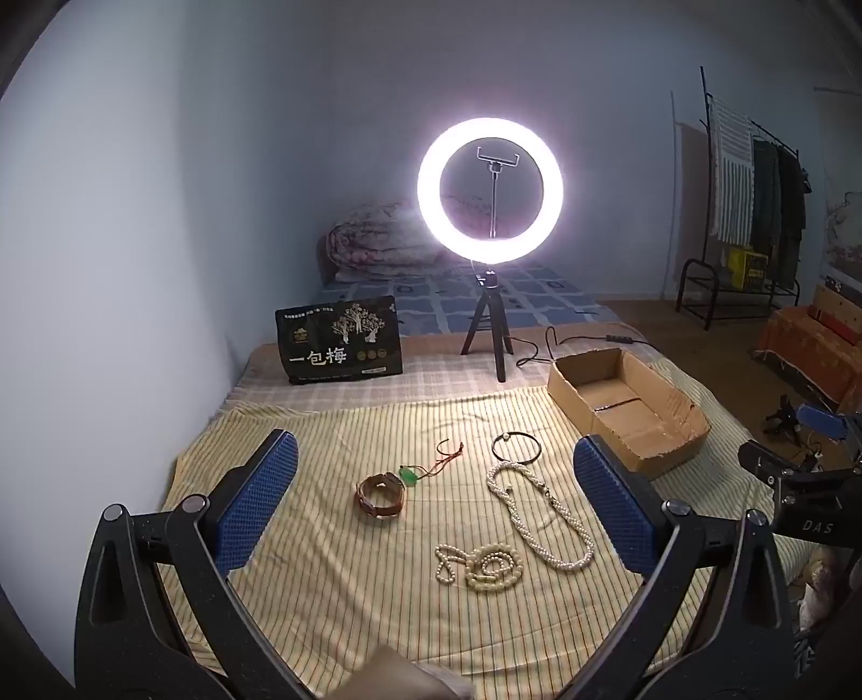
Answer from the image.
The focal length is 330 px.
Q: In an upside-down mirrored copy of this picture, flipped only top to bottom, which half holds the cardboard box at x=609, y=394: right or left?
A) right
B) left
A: A
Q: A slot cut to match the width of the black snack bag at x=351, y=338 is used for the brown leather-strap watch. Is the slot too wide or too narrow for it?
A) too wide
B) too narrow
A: A
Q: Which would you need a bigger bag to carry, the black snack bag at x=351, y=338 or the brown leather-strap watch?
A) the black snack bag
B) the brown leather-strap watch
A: A
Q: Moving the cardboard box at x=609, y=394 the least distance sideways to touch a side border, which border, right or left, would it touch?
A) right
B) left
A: A
